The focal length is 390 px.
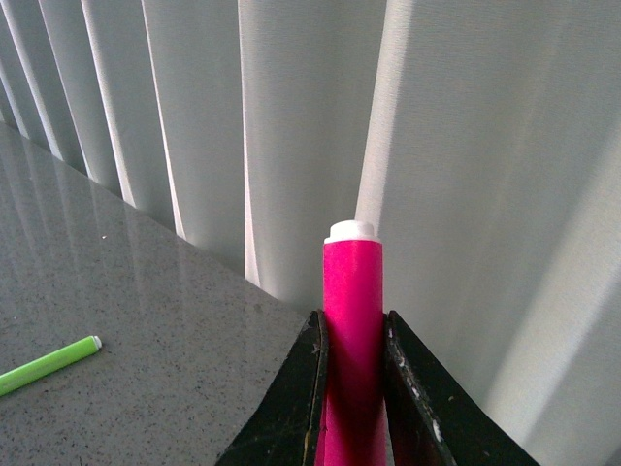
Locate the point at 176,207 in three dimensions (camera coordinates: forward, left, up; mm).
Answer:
(497, 173, 39)

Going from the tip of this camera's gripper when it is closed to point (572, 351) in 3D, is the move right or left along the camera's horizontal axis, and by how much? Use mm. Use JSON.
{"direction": "right", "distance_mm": 157}

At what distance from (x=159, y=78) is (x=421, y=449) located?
0.431 m

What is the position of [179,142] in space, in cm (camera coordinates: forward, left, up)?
(43.7, 14.8, 10.8)

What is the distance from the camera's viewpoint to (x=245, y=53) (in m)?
0.306

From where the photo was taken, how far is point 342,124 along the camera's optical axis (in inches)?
13.36

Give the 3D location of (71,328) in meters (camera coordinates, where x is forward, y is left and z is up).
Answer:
(0.379, 0.237, -0.090)

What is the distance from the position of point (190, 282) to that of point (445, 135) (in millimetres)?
333

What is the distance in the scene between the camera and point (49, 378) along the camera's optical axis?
331mm

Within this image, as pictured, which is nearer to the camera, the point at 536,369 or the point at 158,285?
the point at 536,369

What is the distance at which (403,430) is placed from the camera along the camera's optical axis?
0.072 m

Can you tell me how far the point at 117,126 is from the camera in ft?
1.673

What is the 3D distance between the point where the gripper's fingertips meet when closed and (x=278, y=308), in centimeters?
34.9

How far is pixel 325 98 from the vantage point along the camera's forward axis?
1.081 ft

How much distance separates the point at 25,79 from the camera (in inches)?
26.48

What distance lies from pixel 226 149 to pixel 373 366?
1.250 ft

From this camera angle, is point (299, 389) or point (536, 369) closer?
point (299, 389)

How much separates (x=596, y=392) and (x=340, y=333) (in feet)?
0.835

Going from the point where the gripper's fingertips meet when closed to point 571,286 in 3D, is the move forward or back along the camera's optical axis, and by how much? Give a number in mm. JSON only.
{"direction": "forward", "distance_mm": 137}

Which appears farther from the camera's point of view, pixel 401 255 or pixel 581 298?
pixel 401 255

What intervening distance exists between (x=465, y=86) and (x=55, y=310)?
16.91 inches

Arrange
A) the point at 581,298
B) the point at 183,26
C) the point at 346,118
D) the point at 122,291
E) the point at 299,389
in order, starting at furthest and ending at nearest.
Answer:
1. the point at 122,291
2. the point at 183,26
3. the point at 346,118
4. the point at 581,298
5. the point at 299,389

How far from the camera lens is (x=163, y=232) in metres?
0.548

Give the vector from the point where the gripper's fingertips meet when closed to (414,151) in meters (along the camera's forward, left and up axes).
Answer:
(0.159, -0.062, 0.080)

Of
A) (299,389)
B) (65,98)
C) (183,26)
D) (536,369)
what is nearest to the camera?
(299,389)

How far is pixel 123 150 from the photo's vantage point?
1.738 ft

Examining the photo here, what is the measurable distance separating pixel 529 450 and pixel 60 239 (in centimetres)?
56.8
